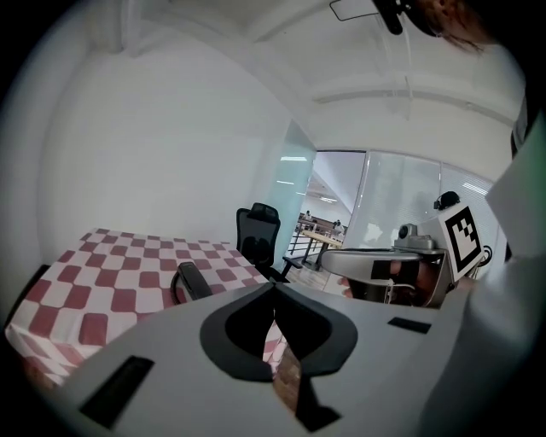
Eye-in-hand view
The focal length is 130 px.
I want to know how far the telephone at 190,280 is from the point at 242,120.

Looks like 1.51 m.

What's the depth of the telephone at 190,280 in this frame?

0.31 m or so.

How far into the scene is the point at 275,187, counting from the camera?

The depth is 1.75 m.

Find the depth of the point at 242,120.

The point at 242,120 sits about 1.17 m away.

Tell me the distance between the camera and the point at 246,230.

The camera is 1.28 m from the point at 246,230.

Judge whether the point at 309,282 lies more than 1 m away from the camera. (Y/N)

Y

